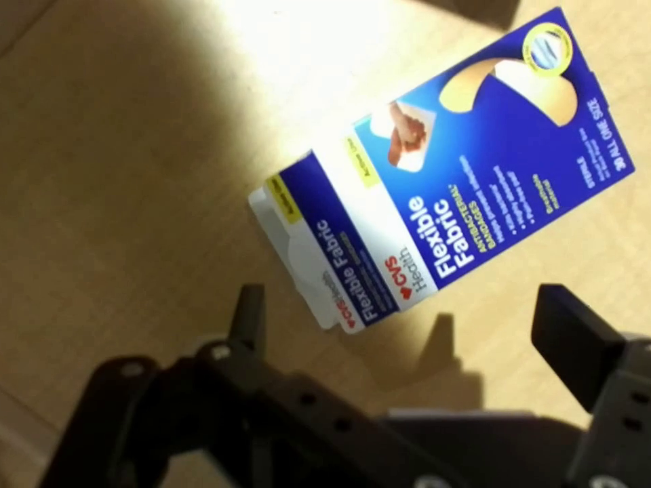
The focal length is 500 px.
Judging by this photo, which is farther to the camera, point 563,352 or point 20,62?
point 20,62

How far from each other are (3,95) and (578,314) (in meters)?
0.207

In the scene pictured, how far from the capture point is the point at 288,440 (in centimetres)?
8.6

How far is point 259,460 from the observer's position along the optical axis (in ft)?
0.318

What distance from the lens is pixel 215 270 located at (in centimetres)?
20.3

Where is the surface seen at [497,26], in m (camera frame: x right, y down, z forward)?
(0.073, -0.093, 0.215)

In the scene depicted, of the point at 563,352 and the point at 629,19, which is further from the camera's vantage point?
the point at 629,19

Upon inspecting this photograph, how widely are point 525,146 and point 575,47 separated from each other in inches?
1.60

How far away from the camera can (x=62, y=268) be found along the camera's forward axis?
0.192 meters

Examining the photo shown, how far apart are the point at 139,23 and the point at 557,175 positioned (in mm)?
169

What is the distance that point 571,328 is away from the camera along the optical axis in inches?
5.49

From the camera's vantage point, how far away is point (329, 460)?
0.078 meters

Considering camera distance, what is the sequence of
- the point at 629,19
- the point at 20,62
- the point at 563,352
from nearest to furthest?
the point at 563,352 → the point at 20,62 → the point at 629,19

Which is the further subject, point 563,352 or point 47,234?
point 47,234

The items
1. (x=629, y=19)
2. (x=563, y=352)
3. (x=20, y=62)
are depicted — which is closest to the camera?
(x=563, y=352)

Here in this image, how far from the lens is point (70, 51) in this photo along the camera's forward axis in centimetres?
18.4

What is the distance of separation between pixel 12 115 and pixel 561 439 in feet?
0.663

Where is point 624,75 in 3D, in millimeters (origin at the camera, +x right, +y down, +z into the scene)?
(134, -76, 229)

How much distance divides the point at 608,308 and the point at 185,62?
0.719 ft

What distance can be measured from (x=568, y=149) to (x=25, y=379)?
22.9cm

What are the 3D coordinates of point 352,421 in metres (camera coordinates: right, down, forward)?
(0.005, 0.031, 0.086)

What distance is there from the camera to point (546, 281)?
0.763 ft

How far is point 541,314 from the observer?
0.515 feet
